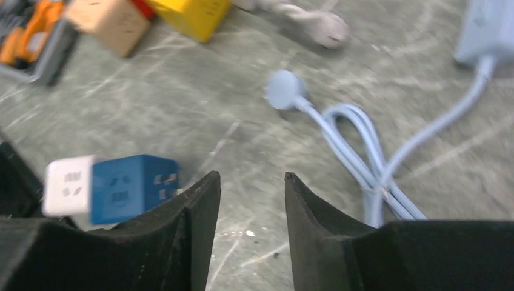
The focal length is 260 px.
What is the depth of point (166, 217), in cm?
8.1
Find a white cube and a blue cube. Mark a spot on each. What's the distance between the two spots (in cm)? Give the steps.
White cube: at (68, 177), depth ~ 25.5 cm
Blue cube: at (134, 179), depth ~ 23.6 cm
Difference across the image ~ 7.5 cm
Depth difference = 25.5 - 23.6 = 1.9 cm
Total distance = sqrt(difference across the image**2 + depth difference**2) = sqrt(7.5**2 + 1.9**2) = 7.7 cm
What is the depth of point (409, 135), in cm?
24.4
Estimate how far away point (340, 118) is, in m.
0.262
